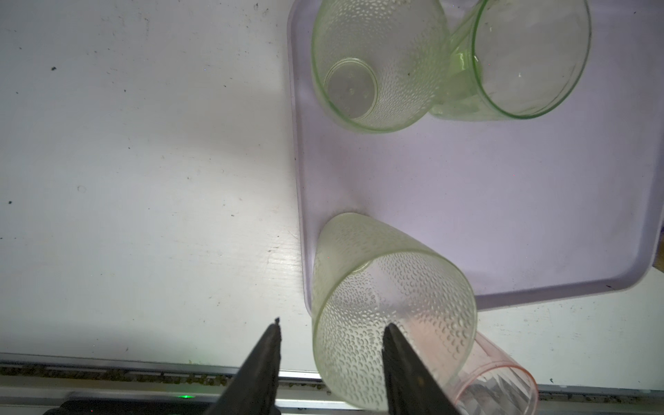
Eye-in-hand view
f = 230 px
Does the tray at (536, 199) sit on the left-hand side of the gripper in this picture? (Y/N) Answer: N.
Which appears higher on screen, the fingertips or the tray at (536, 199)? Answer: The tray at (536, 199).
